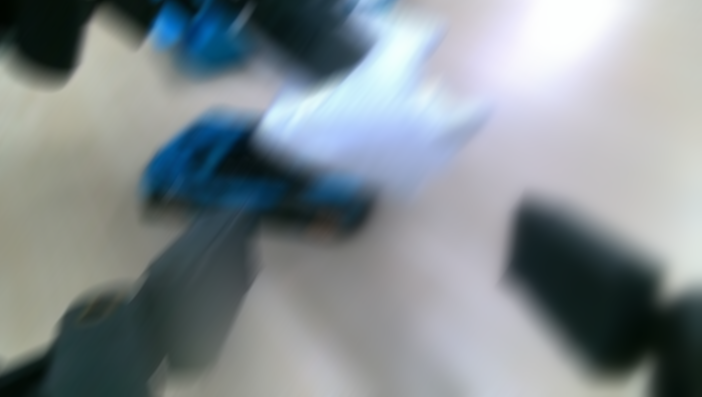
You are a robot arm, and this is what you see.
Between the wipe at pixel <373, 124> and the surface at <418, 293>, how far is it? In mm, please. 89 mm
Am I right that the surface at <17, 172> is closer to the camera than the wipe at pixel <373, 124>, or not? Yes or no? no
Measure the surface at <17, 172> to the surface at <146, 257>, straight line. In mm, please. 141 mm
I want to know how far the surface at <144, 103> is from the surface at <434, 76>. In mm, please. 232 mm
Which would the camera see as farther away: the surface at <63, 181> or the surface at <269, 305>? the surface at <63, 181>
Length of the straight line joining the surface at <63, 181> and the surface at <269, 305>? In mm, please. 178 mm
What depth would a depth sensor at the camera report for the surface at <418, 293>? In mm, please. 167 mm
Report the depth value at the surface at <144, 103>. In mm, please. 288 mm
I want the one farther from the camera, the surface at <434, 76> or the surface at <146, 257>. the surface at <434, 76>
